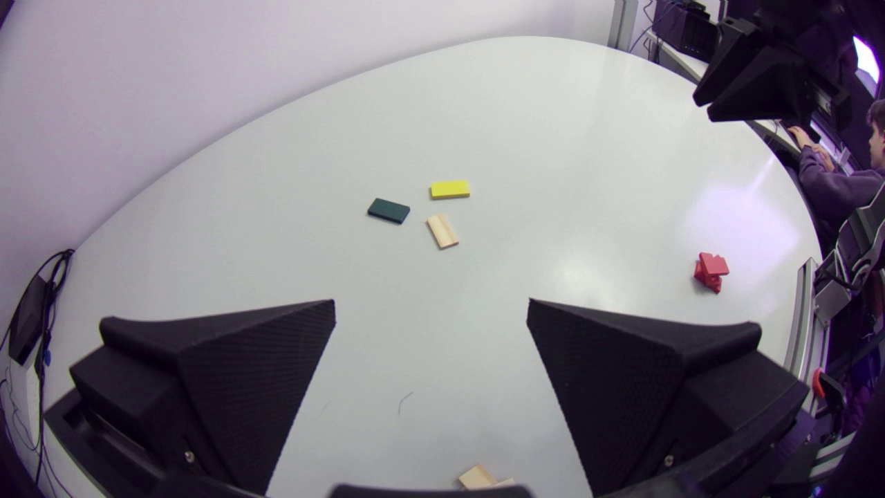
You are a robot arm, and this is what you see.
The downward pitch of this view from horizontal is 55°.
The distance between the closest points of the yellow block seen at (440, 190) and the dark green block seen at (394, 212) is 32 mm.
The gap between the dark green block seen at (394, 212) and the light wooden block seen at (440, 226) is 24 mm.
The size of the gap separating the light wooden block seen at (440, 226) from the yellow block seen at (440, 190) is 28 mm.
